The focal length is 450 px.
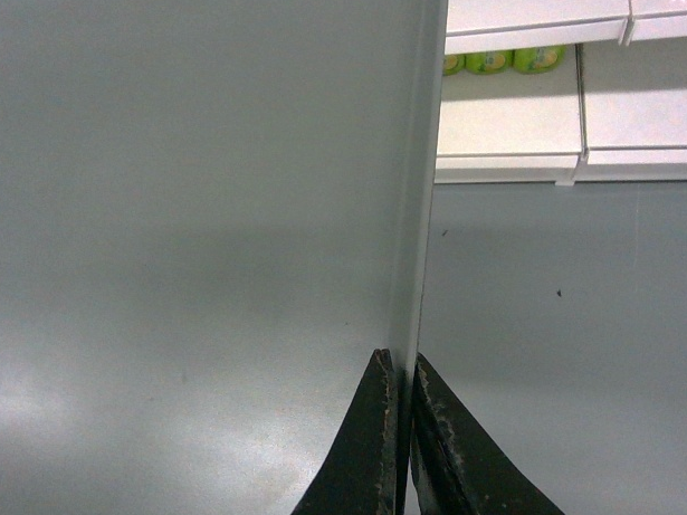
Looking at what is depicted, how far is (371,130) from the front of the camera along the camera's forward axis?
0.13 metres

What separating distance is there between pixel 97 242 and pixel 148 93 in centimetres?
5.5

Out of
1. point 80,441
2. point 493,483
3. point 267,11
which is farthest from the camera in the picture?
point 267,11

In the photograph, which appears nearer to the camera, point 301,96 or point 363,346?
point 363,346

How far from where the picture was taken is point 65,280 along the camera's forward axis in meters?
0.14

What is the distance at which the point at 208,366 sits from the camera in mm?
118

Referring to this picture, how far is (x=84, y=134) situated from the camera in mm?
155

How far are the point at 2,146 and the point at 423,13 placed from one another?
158 mm

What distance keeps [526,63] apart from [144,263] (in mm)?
947

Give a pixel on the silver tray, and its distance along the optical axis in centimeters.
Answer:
(199, 211), 12.9 centimeters

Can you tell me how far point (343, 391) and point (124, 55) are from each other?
14.6 cm

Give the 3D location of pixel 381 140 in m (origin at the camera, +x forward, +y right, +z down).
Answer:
(0.126, 0.011, -0.033)

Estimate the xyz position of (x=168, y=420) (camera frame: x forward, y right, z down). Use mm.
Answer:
(115, -45, 42)

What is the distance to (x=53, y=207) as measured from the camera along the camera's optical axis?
5.84 inches

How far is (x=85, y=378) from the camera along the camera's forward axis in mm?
125

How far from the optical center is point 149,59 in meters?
0.16

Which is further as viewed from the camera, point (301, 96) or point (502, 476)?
point (301, 96)

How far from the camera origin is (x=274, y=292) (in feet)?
0.40
